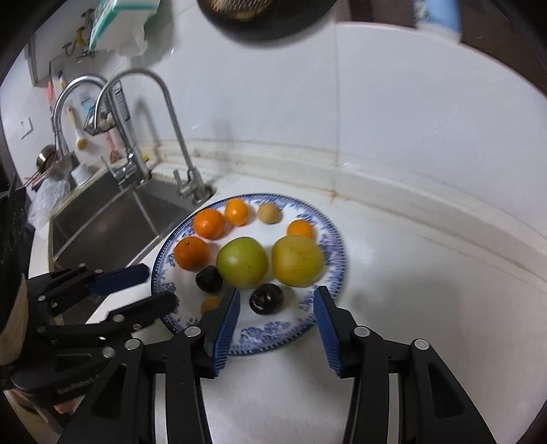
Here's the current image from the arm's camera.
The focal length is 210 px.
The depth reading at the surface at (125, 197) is 18in.
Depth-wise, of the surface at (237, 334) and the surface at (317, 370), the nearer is the surface at (317, 370).
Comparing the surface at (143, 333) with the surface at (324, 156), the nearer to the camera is the surface at (143, 333).
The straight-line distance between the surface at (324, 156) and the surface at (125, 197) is 20in.
